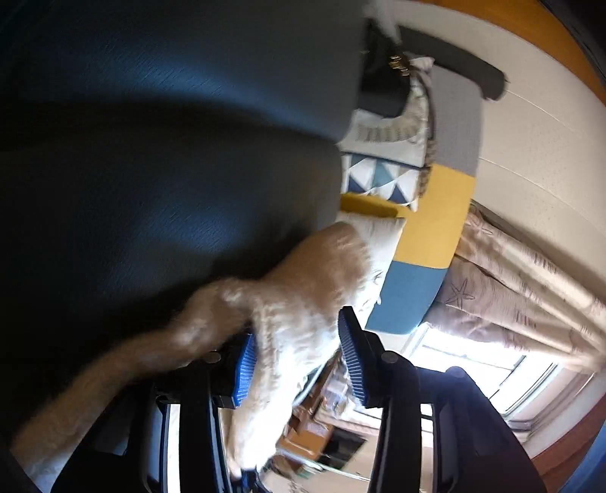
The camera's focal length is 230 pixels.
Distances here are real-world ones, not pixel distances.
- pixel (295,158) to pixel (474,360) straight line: 1.71 m
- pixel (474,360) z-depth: 1.11 m
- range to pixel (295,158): 0.16 m
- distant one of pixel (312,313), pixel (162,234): Pixel (312,313)
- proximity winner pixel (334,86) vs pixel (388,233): Pixel (334,86)
